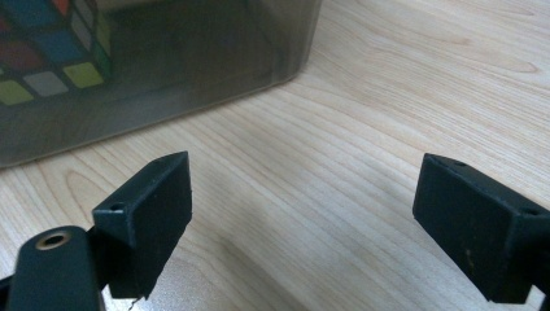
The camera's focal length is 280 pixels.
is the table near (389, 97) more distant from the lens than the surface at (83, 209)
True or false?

true

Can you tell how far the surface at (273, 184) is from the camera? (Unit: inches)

5.2

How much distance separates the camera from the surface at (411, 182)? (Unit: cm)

13.3

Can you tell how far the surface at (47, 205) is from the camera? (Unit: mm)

127

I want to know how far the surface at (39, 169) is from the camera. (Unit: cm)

13.7

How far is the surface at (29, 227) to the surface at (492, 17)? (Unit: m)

0.308

